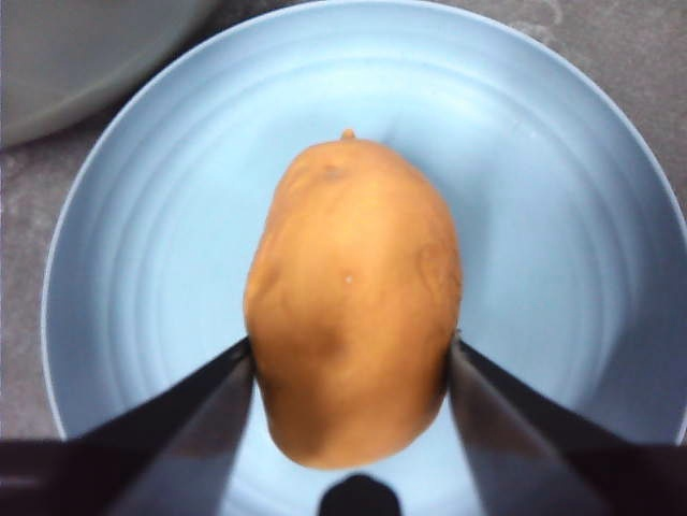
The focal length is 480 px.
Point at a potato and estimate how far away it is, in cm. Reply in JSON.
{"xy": [351, 301], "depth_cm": 10.4}
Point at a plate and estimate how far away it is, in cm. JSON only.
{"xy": [559, 196], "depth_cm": 16.9}
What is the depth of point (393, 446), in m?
0.117
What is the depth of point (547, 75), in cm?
16.2
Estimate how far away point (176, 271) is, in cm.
17.6
